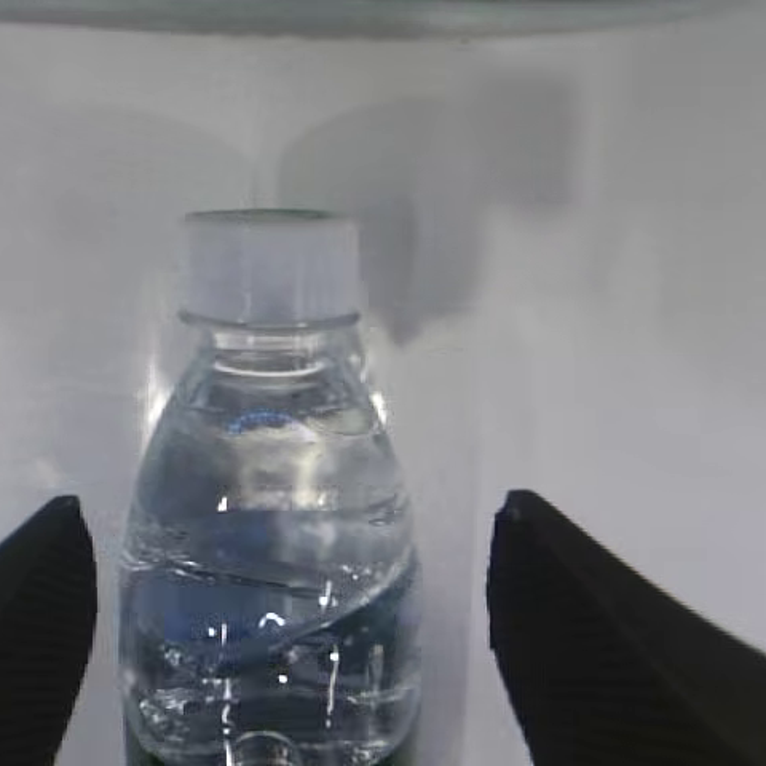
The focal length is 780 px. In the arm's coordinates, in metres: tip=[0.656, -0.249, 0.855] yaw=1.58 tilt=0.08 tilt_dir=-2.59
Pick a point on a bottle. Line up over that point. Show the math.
Bottle: pixel (268, 541)
Spot straight below the gripper: (289, 471)
Gap right in the image ≈ -0.004 m
Gap up in the image ≈ -0.012 m
Image right, in the arm's axes = (cos(yaw), sin(yaw)) = (cos(1.58), sin(1.58)) = (-0.009, 1.000)
Image up, in the arm's axes = (-sin(yaw), cos(yaw)) = (-1.000, -0.009)
Move = gap right * image right + gap up * image up = -0.004 * (-0.009, 1.000) + (-0.012) * (-1.000, -0.009) = (0.012, -0.004) m
Goal = tip + move = (0.656, -0.249) + (0.012, -0.004) = (0.668, -0.253) m
Length of the move = sqrt(0.012^2 + (-0.004)^2) = 0.013 m
Lined up to begin with (within 0.02 m)? 0.013 < 0.02, so yes
